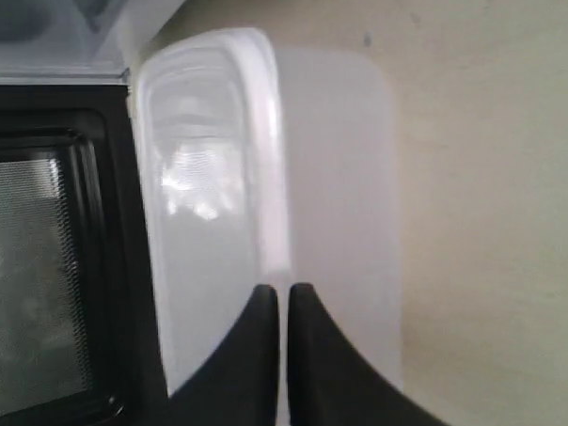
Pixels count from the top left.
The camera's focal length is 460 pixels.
What's the distance from my viewpoint to the point at (261, 359), in inches?
Answer: Roughly 3.2 inches.
what is distance of the point at (535, 110) to the camera
Measure in inches.
Answer: Roughly 5.1 inches.
Compute the depth of the point at (79, 414) in camera coordinates. Measure in inches.
Answer: Roughly 16.4 inches.
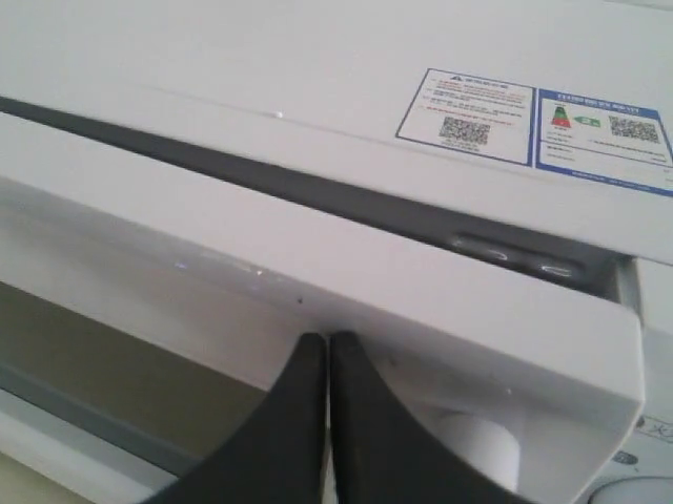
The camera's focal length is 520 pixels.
What's the distance from my viewpoint to the point at (404, 277), in inches?
Answer: Roughly 4.6 inches.
what is distance of the point at (127, 214) to the camera
Measure in inches.
Answer: Roughly 5.0 inches.
Compute the depth of the point at (346, 336) in camera coordinates. Measure in inches.
Answer: Roughly 4.4 inches.
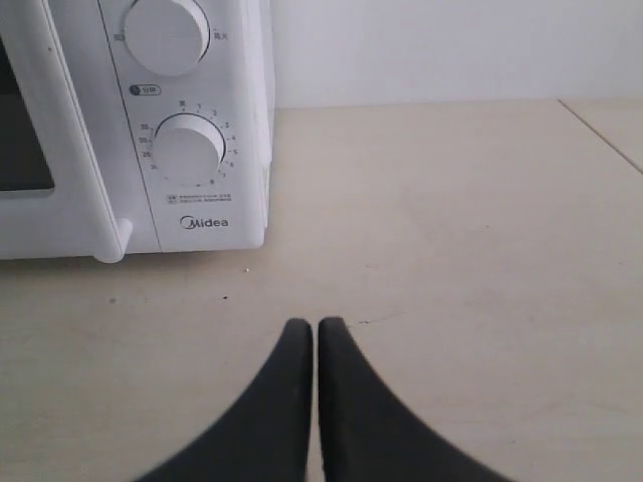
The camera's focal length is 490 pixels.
What's the distance from my viewpoint to the point at (407, 337), in inches?
Answer: Roughly 13.3 inches.
what is distance of the point at (590, 393) to the camera
Measure in inches.
Answer: Roughly 11.9 inches.
Compute the depth of the point at (311, 219) in camera coordinates. Measure in inches.
Answer: Roughly 17.9 inches.
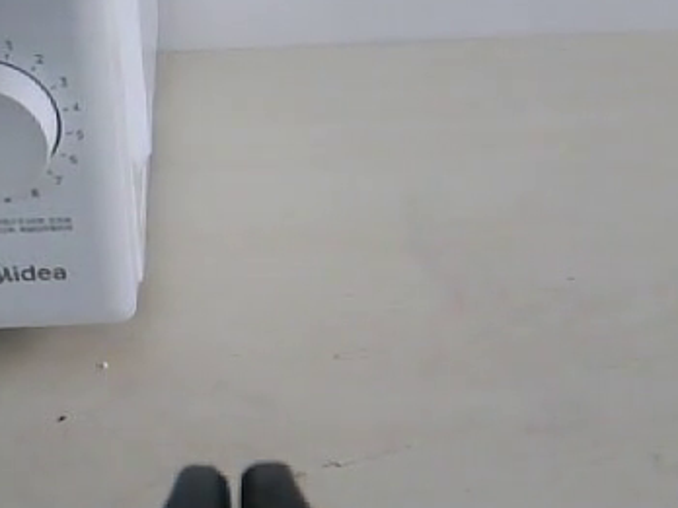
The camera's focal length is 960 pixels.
What's the distance from my viewpoint to the point at (213, 382), in inches?
Answer: Roughly 15.1 inches.
what is distance of the point at (618, 306) to the camera
Measure in inches.
Answer: Roughly 17.3 inches.
Compute the depth of the point at (669, 113) in camera coordinates. Measure in inches.
Answer: Roughly 23.7 inches.
